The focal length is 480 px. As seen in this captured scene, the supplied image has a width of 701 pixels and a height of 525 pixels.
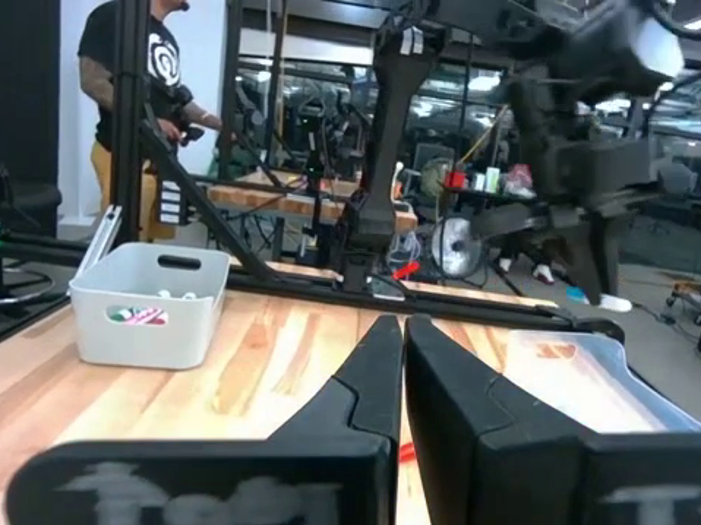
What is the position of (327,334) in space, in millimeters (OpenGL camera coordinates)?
(-31, -96, -641)

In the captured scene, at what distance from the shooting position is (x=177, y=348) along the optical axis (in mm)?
487

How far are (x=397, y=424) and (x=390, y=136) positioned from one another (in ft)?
2.120

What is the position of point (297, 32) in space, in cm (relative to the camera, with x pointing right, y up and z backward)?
(-43.0, 188.2, -391.8)

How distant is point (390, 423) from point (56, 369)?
19.89 inches

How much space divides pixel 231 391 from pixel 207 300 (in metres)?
0.093

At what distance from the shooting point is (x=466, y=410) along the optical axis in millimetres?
67

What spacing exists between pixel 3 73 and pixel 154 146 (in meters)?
2.600

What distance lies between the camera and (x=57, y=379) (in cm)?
45.2

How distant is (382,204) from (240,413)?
38.5 centimetres

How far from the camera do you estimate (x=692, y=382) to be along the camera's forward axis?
8.840 ft

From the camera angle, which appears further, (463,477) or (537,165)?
(537,165)

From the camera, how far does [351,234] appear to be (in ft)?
2.370

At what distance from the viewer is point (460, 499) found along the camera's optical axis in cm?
7.1

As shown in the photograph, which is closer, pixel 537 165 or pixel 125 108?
pixel 537 165

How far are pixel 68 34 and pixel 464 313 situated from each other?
3.491 metres

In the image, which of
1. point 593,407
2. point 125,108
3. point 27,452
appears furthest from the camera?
point 125,108

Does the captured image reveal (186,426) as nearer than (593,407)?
Yes

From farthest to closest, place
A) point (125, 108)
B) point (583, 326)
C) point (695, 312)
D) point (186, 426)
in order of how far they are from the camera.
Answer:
point (695, 312)
point (583, 326)
point (125, 108)
point (186, 426)

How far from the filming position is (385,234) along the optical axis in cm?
72.7

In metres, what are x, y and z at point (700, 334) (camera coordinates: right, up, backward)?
(2.641, -0.542, -3.503)

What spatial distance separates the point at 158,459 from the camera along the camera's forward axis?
36 mm

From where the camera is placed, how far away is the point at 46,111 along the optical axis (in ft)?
9.491
